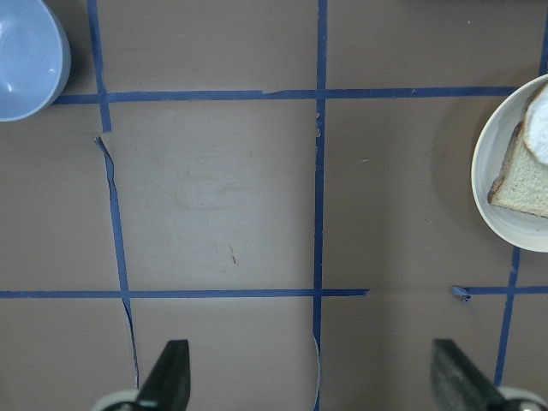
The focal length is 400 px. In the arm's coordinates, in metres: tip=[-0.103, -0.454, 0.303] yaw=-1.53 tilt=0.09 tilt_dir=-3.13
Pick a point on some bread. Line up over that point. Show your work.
Bread: pixel (520, 187)
Going straight down, the gripper lands at: (289, 201)
Offset right in the picture ≈ 0.256 m
Offset up in the picture ≈ 0.015 m
Picture right, in the arm's axes = (cos(yaw), sin(yaw)) = (cos(-1.53), sin(-1.53)) = (0.041, -0.999)
Picture up, in the arm's axes = (-sin(yaw), cos(yaw)) = (0.999, 0.041)
Move = offset right · picture right + offset up · picture up = 0.256 · (0.041, -0.999) + 0.015 · (0.999, 0.041) = (0.025, -0.255) m
Goal = tip + move = (-0.103, -0.454) + (0.025, -0.255) = (-0.078, -0.709) m
Distance to move = √(0.025² + (-0.255)²) = 0.256 m
Already lined up (within 0.02 m)? 0.256 ≥ 0.02, so no
